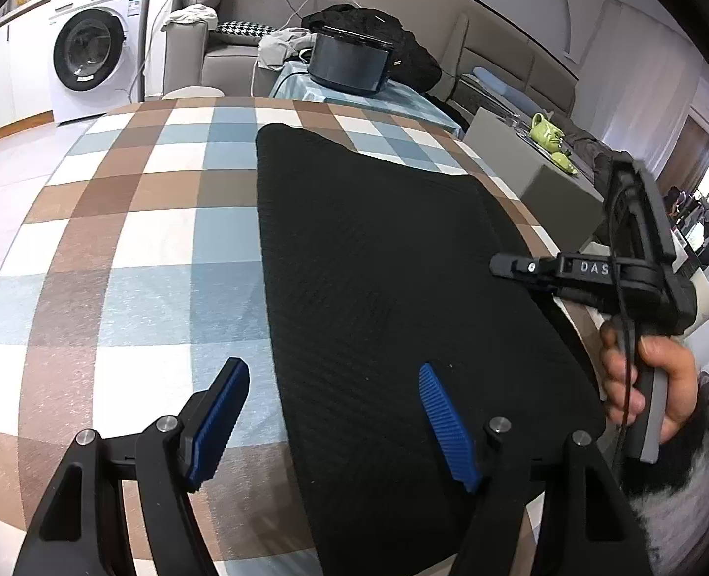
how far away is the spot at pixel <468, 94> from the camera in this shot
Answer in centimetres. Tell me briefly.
About 219.5 centimetres.
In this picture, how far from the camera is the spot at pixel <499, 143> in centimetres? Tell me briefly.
83.0 centimetres from the camera.
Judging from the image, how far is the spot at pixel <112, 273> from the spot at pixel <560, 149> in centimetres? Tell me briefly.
About 123.3 centimetres, straight-line.
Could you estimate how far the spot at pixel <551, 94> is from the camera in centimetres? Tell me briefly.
Roughly 267.8 centimetres.
